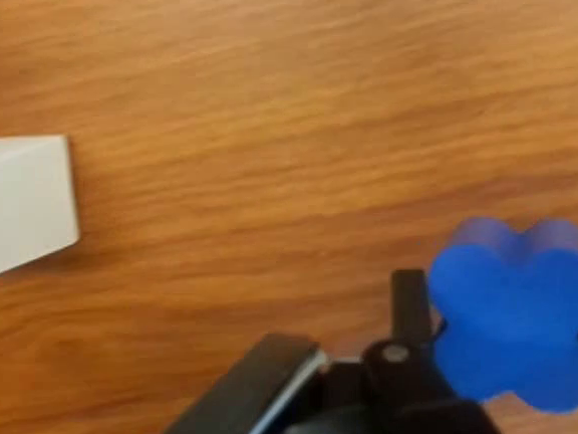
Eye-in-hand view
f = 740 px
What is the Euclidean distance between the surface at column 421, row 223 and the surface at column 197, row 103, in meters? Roughly 0.085 m
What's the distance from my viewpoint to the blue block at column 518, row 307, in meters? Roughly 0.160 m
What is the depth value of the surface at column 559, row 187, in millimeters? Roughly 242 mm
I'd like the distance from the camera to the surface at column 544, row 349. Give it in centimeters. Roughly 15.9 cm
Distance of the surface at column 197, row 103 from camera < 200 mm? No
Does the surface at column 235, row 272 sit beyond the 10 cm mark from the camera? Yes
